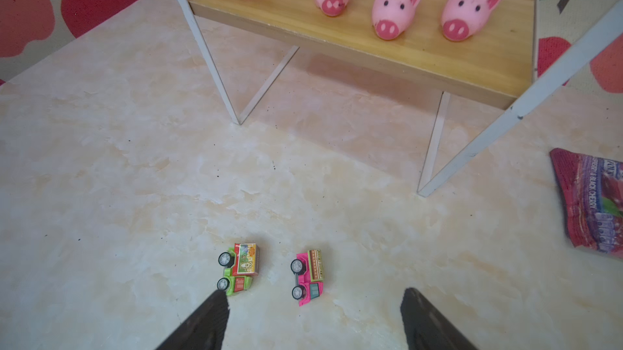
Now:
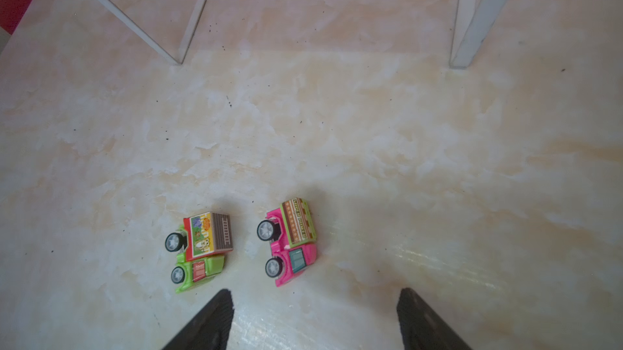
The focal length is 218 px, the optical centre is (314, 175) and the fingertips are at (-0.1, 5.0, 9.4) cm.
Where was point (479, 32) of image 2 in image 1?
[440, 180]
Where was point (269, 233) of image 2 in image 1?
[298, 269]
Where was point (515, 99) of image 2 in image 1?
[447, 223]
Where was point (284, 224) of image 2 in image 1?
[309, 265]
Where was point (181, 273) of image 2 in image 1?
[225, 283]
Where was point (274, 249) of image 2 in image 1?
[300, 280]
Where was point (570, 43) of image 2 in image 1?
[476, 202]
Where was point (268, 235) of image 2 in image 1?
[298, 270]
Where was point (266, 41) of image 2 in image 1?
[308, 134]
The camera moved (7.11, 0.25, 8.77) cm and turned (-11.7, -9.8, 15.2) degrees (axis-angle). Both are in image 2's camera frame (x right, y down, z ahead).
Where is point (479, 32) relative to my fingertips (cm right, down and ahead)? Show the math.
Match in image 1: (440, 180)
Lens distortion: small, but non-square pixels can throw off triangulation
Depth by eye ≈ 13.3 cm
Right of the camera ≈ 10.1 cm
Down from the camera ≈ -8.2 cm
Offset = (right, down, depth) - fingertips = (10.1, -8.2, 13.3) - (-0.1, 5.0, 9.4) = (10.2, -13.2, 3.9) cm
Between the fingers? no
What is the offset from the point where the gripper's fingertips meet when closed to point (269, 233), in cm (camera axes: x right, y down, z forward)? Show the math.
Match in image 1: (298, 269)
Lens distortion: small
Corrected for the turn = (298, 269) rotated by (11.7, 9.8, -15.2) degrees = (353, 217)
Shift in x = 353 - 269 = 84 px
Pixels from centre = 353 - 314 = 39 px
Depth = (focal length · move right - pixels from centre · move ahead) / shift = (218 · 7.11 - 39 · 8.77) / 84 = (1549.98 - 342.03) / 84 = 1207.95 / 84 = 14.4 cm
Right of the camera ≈ -3.0 cm
Down from the camera ≈ 3.6 cm
Offset = (right, down, depth) - fingertips = (-3.0, 3.6, 14.4) - (-0.1, 5.0, 9.4) = (-2.9, -1.4, 5.0) cm
Between the fingers? no
